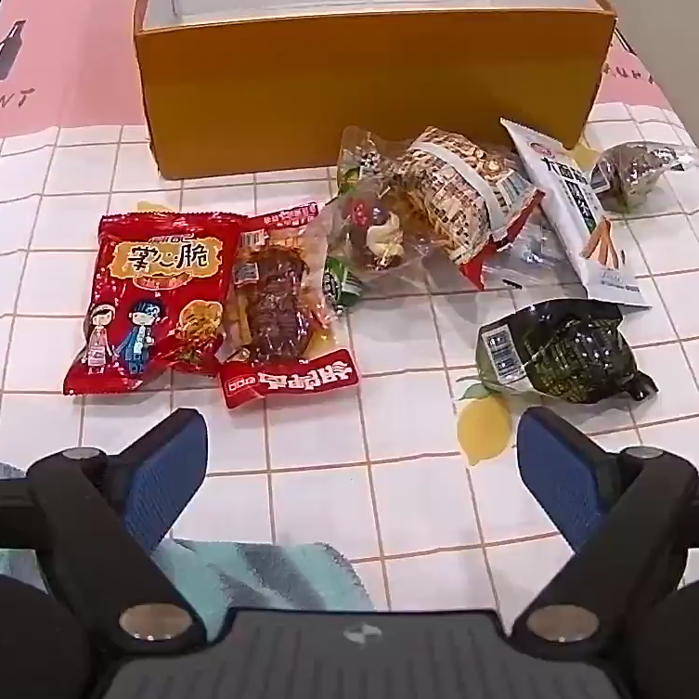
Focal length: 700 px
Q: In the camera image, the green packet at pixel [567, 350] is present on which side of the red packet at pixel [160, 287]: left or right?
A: Right
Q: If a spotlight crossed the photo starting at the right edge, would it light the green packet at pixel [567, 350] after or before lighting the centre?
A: Before
